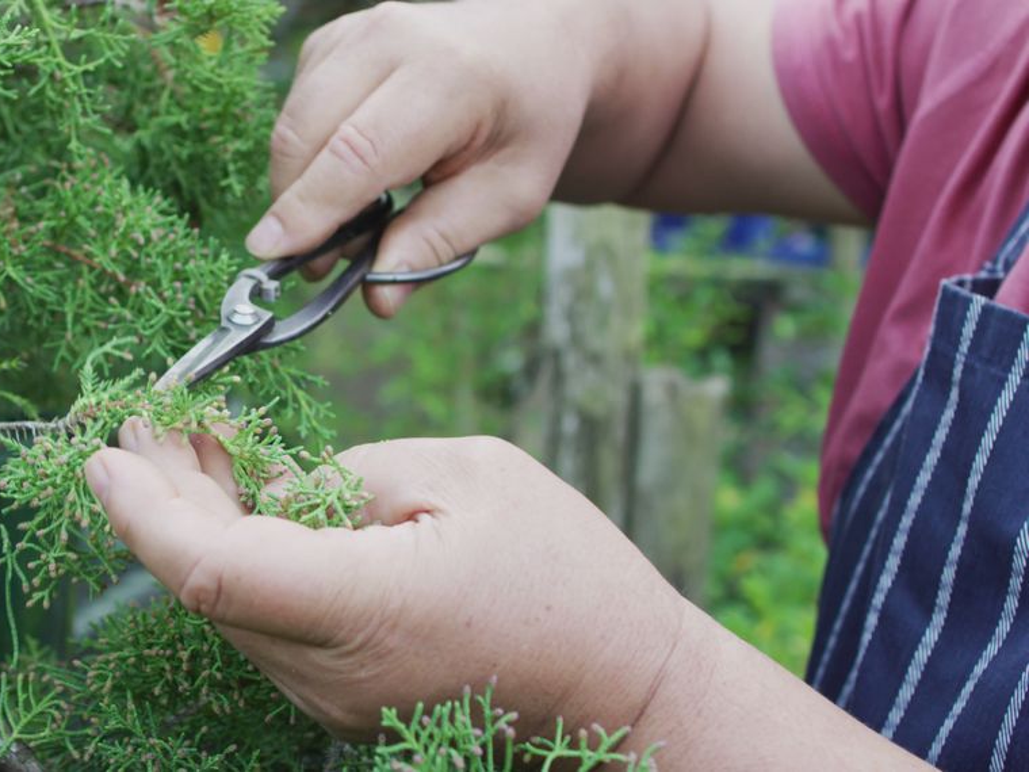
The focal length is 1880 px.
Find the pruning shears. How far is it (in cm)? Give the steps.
Pixel: (314, 313)
Edge pixels: (156, 383), (475, 252)
Apparent span = sqrt((475 - 156)**2 + (383 - 252)**2) = 345 px
True span ~ 12.3 cm
Distance = focal length * true span / apparent span = 1880 * 12.3 / 345 = 67.0 cm
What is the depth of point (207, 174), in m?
0.722
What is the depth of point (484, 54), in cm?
71.2
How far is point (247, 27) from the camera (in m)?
0.693
